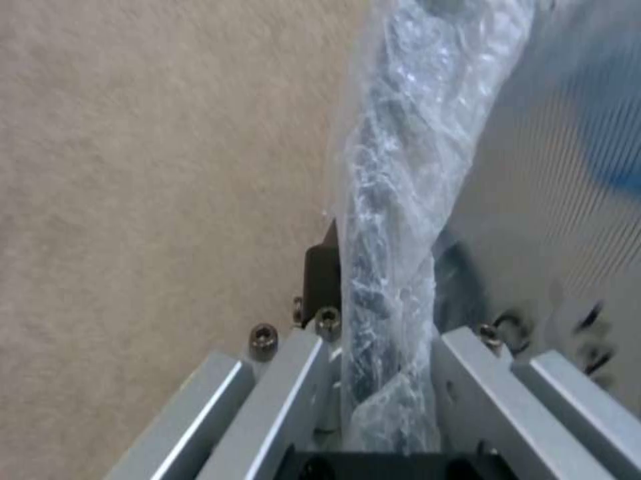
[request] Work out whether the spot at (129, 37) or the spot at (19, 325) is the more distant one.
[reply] the spot at (129, 37)
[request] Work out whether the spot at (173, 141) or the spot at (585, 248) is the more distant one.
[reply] the spot at (173, 141)
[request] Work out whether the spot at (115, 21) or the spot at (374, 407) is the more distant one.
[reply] the spot at (115, 21)
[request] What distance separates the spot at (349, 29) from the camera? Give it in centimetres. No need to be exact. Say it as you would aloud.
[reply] forty-two centimetres
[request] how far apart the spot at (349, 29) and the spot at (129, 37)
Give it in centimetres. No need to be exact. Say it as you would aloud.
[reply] twenty-seven centimetres
